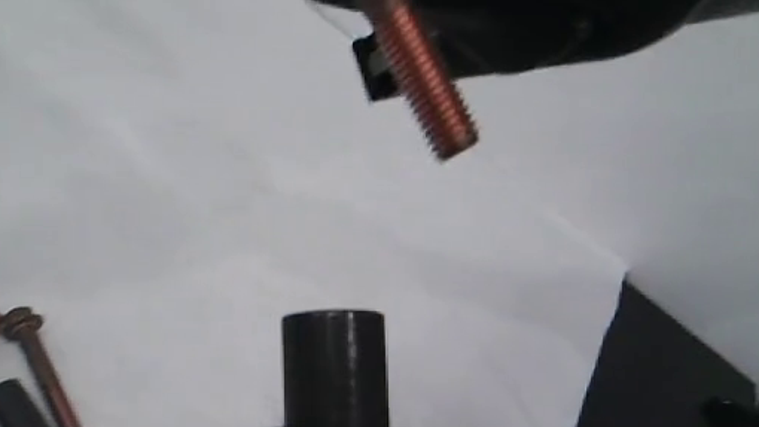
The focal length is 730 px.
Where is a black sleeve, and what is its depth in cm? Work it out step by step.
Pixel: (334, 390)
Edge pixels: (284, 418), (387, 417)
Span in the image = sqrt((387 - 284)**2 + (418 - 417)**2) = 103 px
Actual span ~ 1.7 cm
Distance = focal length * actual span / span in the image = 730 * 1.7 / 103 = 12.0 cm
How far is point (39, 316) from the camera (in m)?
0.38
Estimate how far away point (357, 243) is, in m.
0.58
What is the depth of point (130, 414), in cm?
38.4
